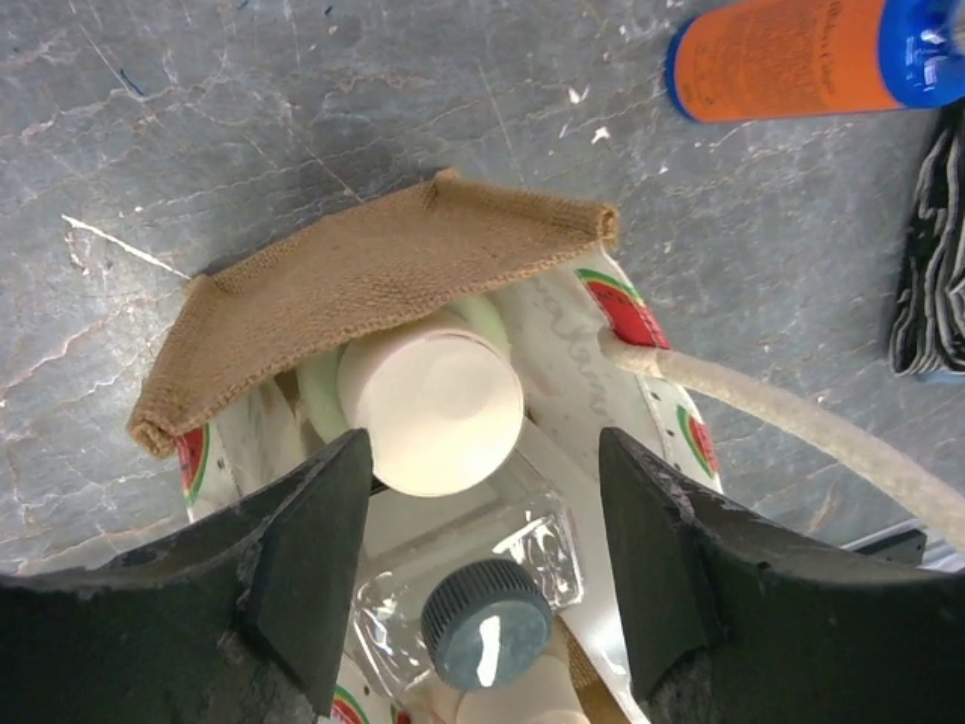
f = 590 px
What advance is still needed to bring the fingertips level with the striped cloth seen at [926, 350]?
Approximately 7.7 in
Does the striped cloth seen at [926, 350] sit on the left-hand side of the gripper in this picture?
No
